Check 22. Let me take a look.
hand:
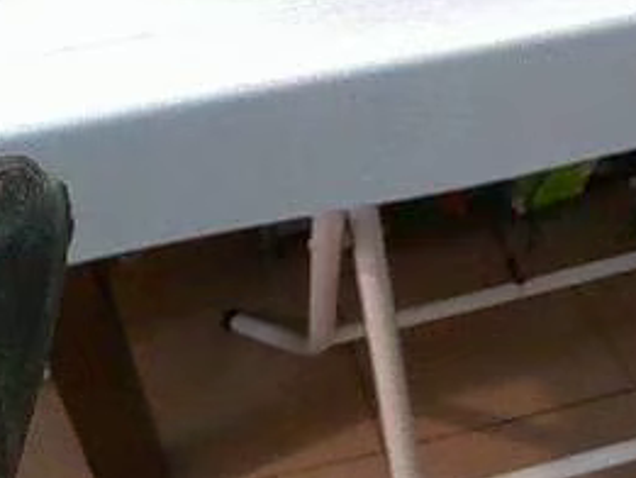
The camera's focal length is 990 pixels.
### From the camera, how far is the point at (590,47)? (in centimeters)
23.3

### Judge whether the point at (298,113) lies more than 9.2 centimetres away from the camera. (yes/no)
Yes

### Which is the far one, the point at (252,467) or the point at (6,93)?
point at (252,467)

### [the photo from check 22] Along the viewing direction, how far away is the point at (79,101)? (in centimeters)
22.5

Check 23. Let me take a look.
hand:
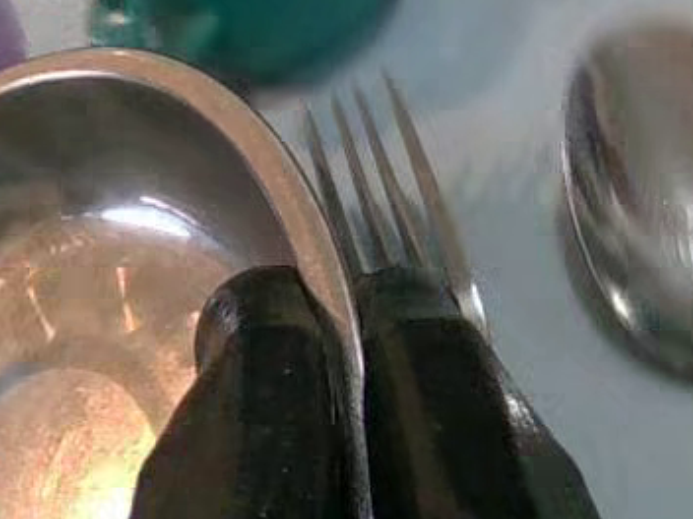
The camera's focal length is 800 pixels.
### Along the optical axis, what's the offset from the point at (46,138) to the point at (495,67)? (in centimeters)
4.2

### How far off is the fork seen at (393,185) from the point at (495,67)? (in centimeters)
4.1

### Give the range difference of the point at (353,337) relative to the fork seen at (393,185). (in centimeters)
-8.9

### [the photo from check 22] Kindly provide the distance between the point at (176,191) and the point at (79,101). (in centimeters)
3.0

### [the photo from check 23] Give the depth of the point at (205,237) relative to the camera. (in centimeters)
14.1

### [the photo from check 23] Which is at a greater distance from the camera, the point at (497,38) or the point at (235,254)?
point at (497,38)

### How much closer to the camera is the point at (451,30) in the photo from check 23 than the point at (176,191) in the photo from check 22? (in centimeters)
3.0

